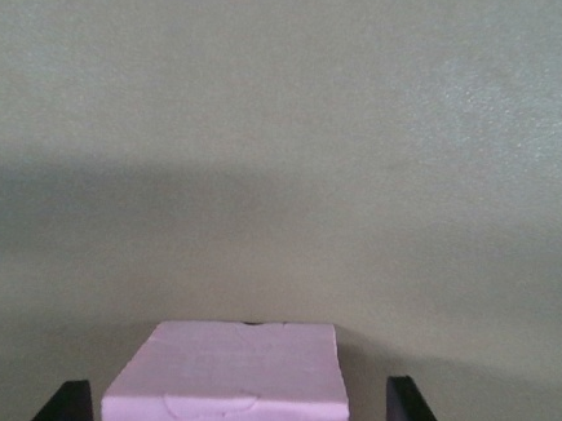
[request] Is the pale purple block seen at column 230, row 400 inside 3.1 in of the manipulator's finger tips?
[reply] yes
